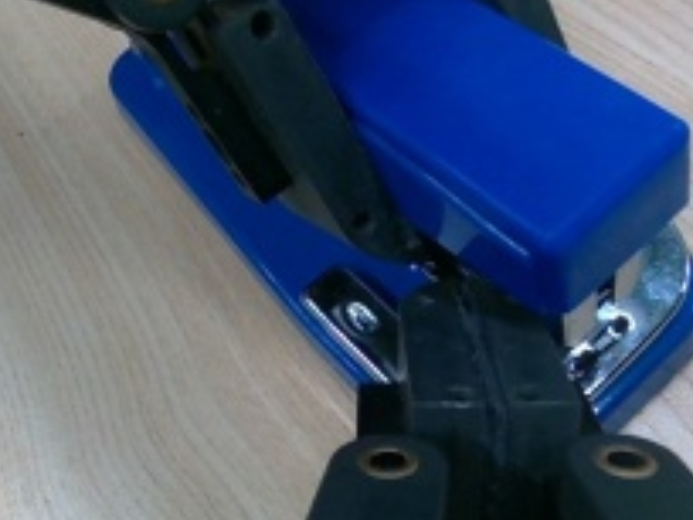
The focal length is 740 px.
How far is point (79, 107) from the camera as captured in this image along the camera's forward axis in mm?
190

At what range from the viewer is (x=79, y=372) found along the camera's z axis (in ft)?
0.49

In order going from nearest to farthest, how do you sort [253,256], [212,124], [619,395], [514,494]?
[514,494] < [212,124] < [619,395] < [253,256]

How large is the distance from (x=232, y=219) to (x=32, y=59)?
0.307 feet

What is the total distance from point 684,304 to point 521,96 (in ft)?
0.17

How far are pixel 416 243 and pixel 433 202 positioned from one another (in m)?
0.01

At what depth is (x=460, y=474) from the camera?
69 mm

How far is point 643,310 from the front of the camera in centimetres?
11.3

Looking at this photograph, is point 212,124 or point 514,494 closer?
point 514,494

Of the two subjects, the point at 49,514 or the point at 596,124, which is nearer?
the point at 596,124

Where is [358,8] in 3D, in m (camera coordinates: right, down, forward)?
(0.002, -0.034, 0.103)

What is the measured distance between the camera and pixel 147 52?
0.09m

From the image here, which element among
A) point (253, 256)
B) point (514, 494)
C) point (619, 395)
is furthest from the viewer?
point (253, 256)

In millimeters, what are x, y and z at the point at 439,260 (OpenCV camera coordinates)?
(13, 0, 100)

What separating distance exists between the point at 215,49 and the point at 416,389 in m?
0.04

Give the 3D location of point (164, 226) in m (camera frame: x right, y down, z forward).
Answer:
(-0.039, -0.007, 0.164)

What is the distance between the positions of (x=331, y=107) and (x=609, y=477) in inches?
2.10

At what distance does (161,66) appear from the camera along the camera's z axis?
9.0 cm

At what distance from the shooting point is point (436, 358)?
75mm

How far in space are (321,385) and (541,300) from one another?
69mm

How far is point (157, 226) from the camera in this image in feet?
0.54

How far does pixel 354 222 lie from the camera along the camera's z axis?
9.8 cm

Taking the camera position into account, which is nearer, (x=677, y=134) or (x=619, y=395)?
(x=677, y=134)
